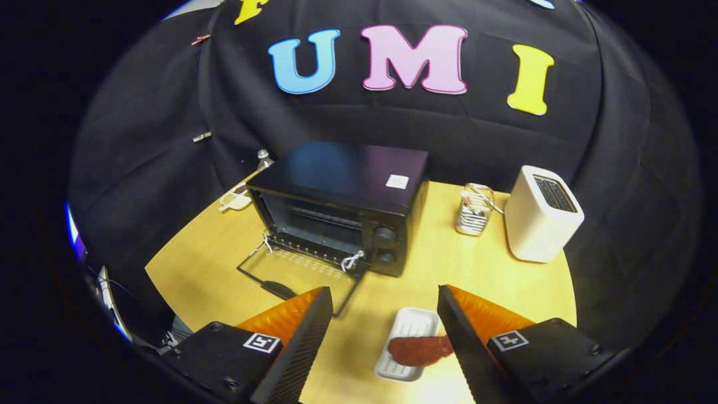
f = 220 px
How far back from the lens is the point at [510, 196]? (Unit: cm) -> 47.8 cm, roughly.
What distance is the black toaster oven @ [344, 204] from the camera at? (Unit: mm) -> Maybe 318 mm.
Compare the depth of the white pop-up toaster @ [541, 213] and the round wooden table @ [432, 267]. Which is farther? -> The round wooden table is farther.
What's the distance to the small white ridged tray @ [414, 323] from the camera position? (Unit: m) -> It's roughly 0.287 m from the lens.
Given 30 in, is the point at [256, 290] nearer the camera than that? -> Yep.
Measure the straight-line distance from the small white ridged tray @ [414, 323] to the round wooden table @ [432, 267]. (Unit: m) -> roughly 0.154 m
